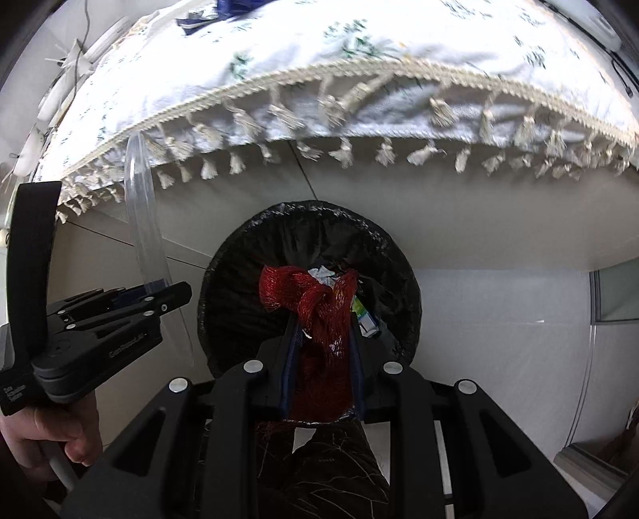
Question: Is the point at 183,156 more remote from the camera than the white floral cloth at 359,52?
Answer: yes

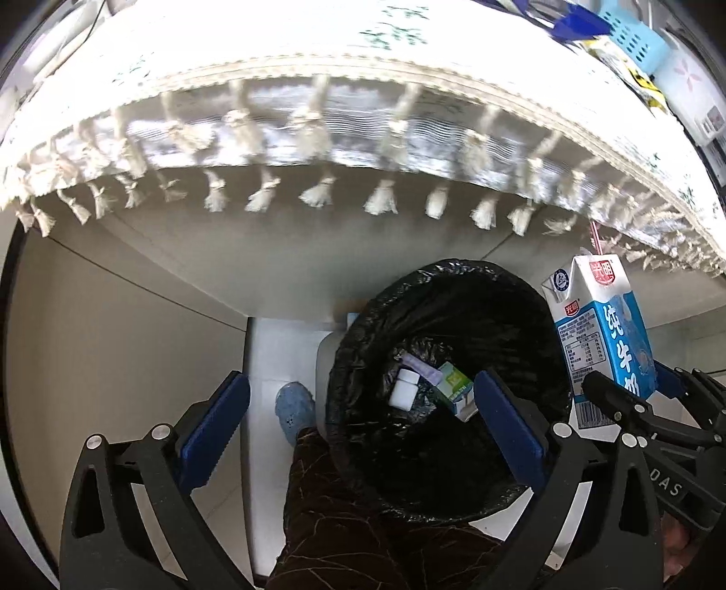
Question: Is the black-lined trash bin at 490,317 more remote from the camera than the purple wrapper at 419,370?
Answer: no

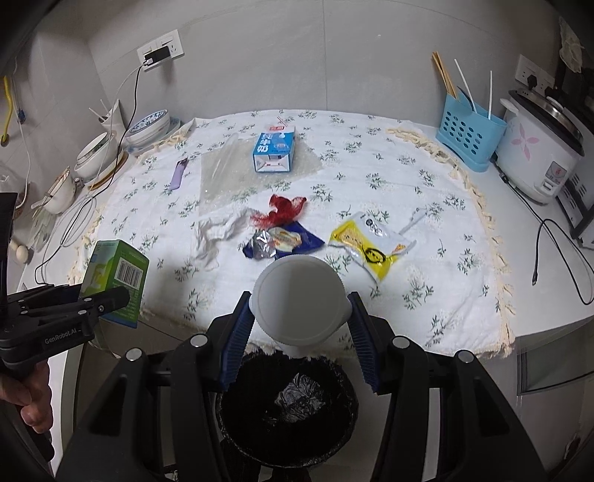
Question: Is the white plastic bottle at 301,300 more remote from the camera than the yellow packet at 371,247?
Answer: no

